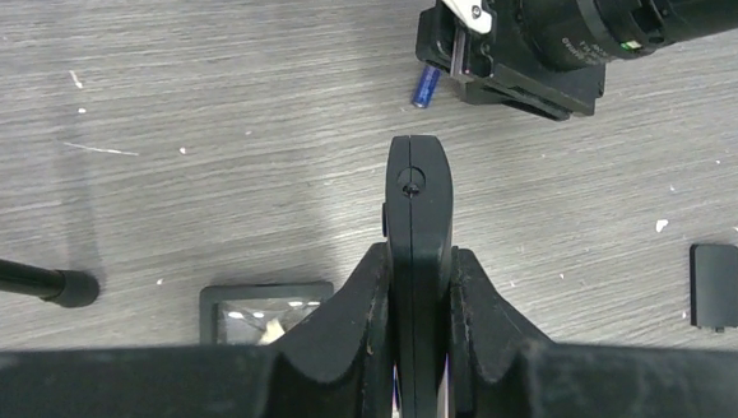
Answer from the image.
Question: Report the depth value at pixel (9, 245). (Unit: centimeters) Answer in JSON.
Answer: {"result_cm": 30.4}

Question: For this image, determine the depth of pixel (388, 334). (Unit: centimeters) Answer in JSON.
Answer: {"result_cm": 10.4}

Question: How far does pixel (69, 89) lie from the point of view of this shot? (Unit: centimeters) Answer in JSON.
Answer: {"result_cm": 31.4}

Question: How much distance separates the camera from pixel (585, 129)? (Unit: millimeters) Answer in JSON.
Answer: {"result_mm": 355}

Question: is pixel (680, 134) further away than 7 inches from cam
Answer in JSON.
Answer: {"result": true}

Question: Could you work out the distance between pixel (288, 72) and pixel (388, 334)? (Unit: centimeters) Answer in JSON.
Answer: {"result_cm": 25.5}

